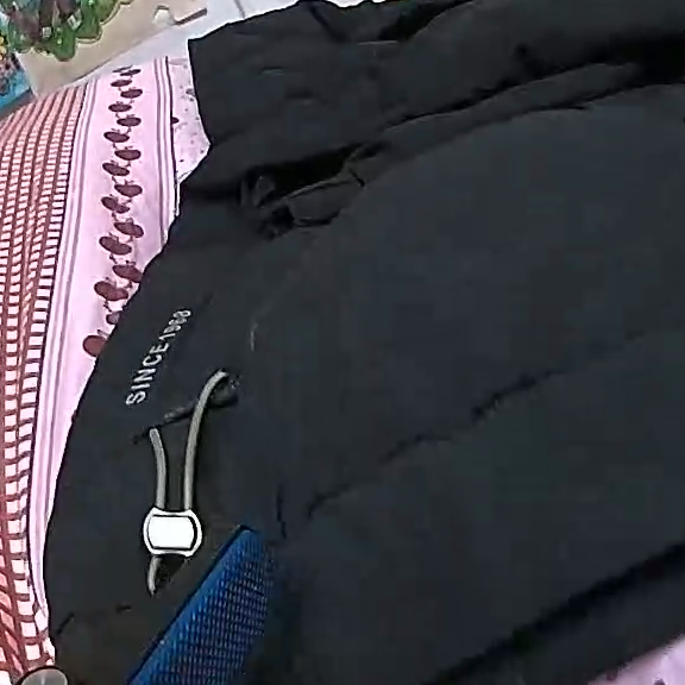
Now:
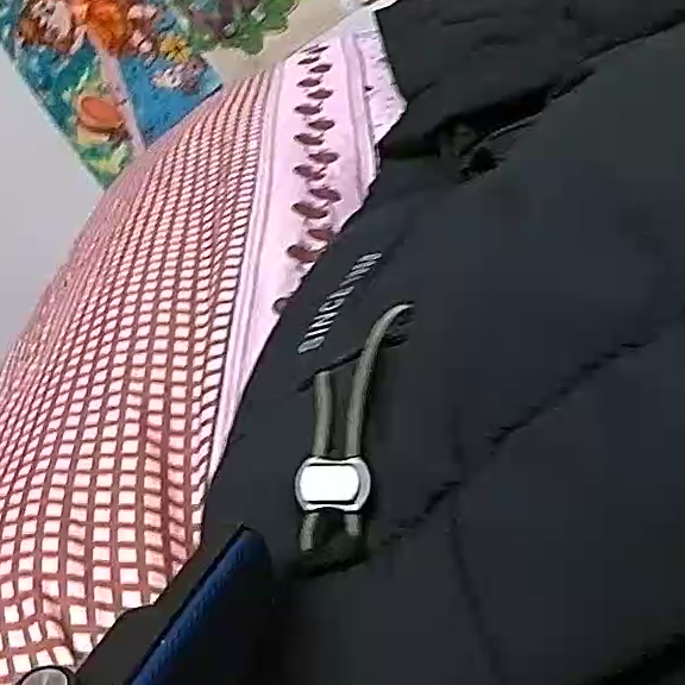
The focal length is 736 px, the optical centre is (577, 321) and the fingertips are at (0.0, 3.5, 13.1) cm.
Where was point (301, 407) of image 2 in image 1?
[139, 459]
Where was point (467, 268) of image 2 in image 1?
[284, 341]
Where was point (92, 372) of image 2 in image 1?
out of view
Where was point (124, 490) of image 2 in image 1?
out of view
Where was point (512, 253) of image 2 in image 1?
[324, 333]
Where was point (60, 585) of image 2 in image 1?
out of view
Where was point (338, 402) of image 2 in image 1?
[171, 458]
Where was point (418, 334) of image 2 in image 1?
[238, 402]
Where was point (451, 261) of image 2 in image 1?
[268, 336]
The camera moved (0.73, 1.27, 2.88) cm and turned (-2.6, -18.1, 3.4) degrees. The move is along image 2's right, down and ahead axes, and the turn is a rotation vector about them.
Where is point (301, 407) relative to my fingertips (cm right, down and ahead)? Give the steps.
Match in image 1: (139, 459)
Lens distortion: too large to triangulate
Depth by eye ~ 14.5 cm
Right of the camera ~ -5.7 cm
Down from the camera ~ 1.8 cm
From the fingertips = (right, down, depth) - fingertips = (-5.7, 1.8, 14.5) - (0.0, 3.5, 13.1) = (-5.7, -1.7, 1.4) cm
Would the fingertips close on that exact spot? no
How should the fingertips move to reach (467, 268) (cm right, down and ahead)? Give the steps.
Match in image 1: (284, 341)
Lens distortion: too large to triangulate
Depth by eye ~ 14.8 cm
Right of the camera = (x - centre x) * depth / focal length = (467 - 577) * 14.8 / 736 = -2.2 cm
Down from the camera = (y - centre y) * depth / focal length = (268 - 321) * 14.8 / 736 = -1.1 cm
From the fingertips = (right, down, depth) - fingertips = (-2.2, -1.1, 14.8) - (0.0, 3.5, 13.1) = (-2.2, -4.6, 1.7) cm
Would the fingertips close on that exact spot? no
